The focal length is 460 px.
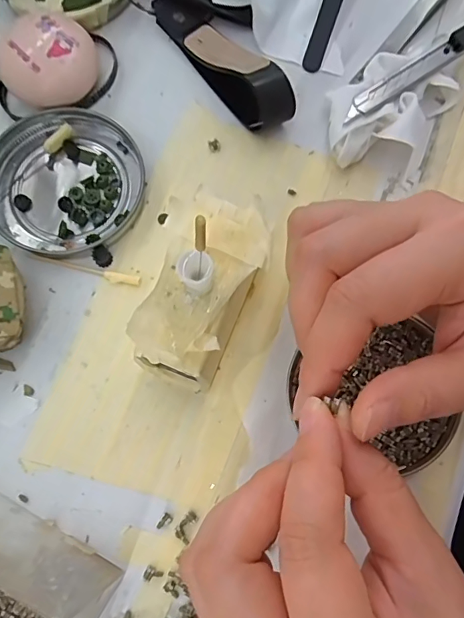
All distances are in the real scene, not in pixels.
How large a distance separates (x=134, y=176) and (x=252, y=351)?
11.2 cm

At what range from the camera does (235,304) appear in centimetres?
23.3

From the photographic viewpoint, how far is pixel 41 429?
0.222 m

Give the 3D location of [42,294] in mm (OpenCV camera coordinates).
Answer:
(-93, -4, 244)

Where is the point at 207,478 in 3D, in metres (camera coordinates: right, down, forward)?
(-0.011, 0.080, 0.207)

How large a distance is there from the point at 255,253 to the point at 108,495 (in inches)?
5.08

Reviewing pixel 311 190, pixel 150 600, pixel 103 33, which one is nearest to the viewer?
pixel 150 600

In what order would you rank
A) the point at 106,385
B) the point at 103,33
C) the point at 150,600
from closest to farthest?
the point at 150,600 → the point at 106,385 → the point at 103,33

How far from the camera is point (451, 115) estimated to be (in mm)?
258

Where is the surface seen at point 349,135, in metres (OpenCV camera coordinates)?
(0.060, -0.083, 0.243)

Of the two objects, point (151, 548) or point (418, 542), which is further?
point (151, 548)

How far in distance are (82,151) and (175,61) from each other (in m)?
0.072

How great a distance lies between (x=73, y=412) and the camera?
224 mm

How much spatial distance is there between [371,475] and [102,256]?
172mm

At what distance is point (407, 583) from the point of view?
0.399ft

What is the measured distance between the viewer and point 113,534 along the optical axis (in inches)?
7.95

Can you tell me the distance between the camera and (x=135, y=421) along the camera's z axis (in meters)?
0.221

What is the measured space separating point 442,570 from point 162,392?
0.144 m

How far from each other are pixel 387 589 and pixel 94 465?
14.4cm

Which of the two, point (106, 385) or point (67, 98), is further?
point (67, 98)

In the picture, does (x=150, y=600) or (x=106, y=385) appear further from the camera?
(x=106, y=385)

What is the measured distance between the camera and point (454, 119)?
25.7 cm

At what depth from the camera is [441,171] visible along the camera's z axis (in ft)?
0.823
